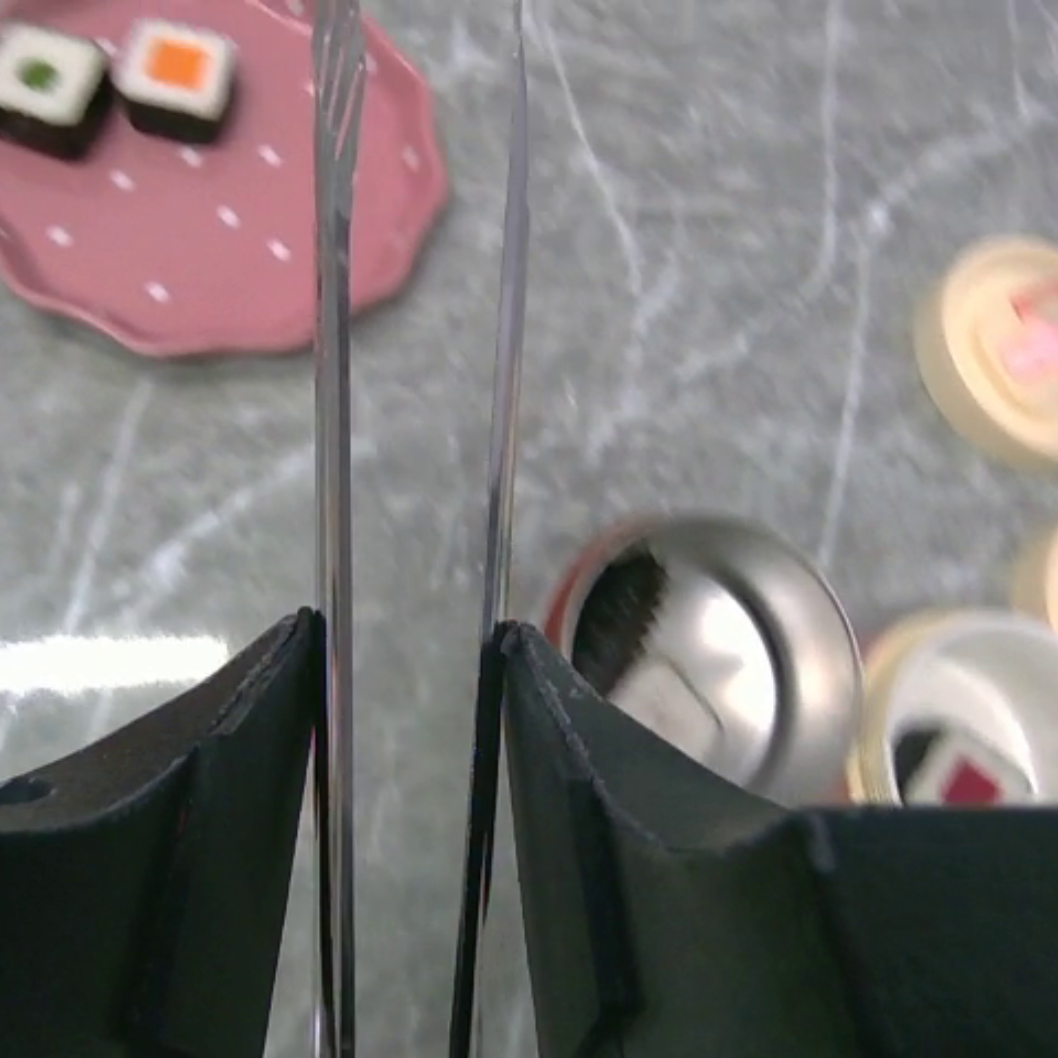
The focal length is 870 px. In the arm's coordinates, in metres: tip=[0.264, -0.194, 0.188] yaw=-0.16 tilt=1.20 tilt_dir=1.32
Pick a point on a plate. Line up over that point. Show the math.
Plate: at (230, 245)
Where the gripper would land: (319, 727)
Gap right in the picture ≈ -0.049 m
Gap up in the picture ≈ 0.188 m
Picture right, in the arm's axes = (cos(yaw), sin(yaw)) = (cos(-0.16), sin(-0.16)) = (0.987, -0.159)
Picture up, in the arm's axes = (-sin(yaw), cos(yaw)) = (0.159, 0.987)
Move = gap right · picture right + gap up · picture up = -0.049 · (0.987, -0.159) + 0.188 · (0.159, 0.987) = (-0.018, 0.193) m
Target = tip + move = (0.264, -0.194) + (-0.018, 0.193) = (0.246, -0.001) m
Distance to move = √((-0.018)² + 0.193²) = 0.194 m
Lined up to begin with (within 0.02 m)? 0.194 ≥ 0.02, so no
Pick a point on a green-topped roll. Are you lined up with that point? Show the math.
Green-topped roll: at (42, 84)
Where the gripper would land: (319, 727)
Gap right in the picture ≈ -0.124 m
Gap up in the picture ≈ 0.232 m
Picture right, in the arm's axes = (cos(yaw), sin(yaw)) = (cos(-0.16), sin(-0.16)) = (0.987, -0.159)
Picture up, in the arm's axes = (-sin(yaw), cos(yaw)) = (0.159, 0.987)
Move = gap right · picture right + gap up · picture up = -0.124 · (0.987, -0.159) + 0.232 · (0.159, 0.987) = (-0.085, 0.249) m
Target = tip + move = (0.264, -0.194) + (-0.085, 0.249) = (0.179, 0.055) m
Distance to move = √((-0.085)² + 0.249²) = 0.263 m
Lined up (within 0.02 m)? 0.263 ≥ 0.02, so no
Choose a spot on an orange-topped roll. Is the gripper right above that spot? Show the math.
Orange-topped roll: at (177, 67)
Where the gripper would land: (319, 727)
Gap right in the picture ≈ -0.076 m
Gap up in the picture ≈ 0.250 m
Picture right, in the arm's axes = (cos(yaw), sin(yaw)) = (cos(-0.16), sin(-0.16)) = (0.987, -0.159)
Picture up, in the arm's axes = (-sin(yaw), cos(yaw)) = (0.159, 0.987)
Move = gap right · picture right + gap up · picture up = -0.076 · (0.987, -0.159) + 0.250 · (0.159, 0.987) = (-0.035, 0.259) m
Target = tip + move = (0.264, -0.194) + (-0.035, 0.259) = (0.229, 0.065) m
Distance to move = √((-0.035)² + 0.259²) = 0.261 m
Lined up (within 0.02 m)? 0.261 ≥ 0.02, so no
